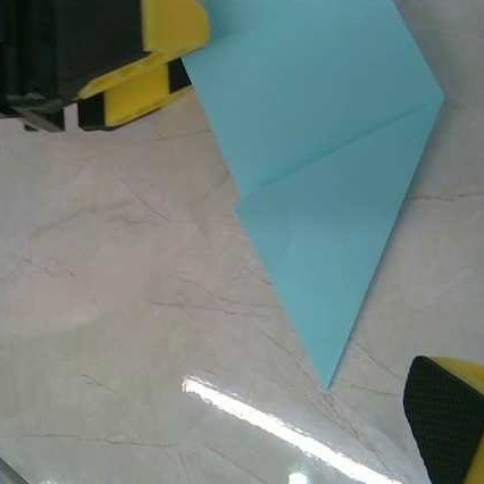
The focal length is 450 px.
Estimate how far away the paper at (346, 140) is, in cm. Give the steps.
Physical size ≈ 9.5 cm
Edges: (242, 193), (441, 93)
Apparent size = √((441 − 242)² + (193 − 93)²) = 223 px
Distance from the camera = focal length × physical size / apparent size = 450 × 9.5 / 223 = 19.2 cm
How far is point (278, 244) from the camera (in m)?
0.22
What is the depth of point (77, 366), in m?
0.30
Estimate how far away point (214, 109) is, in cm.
22.5
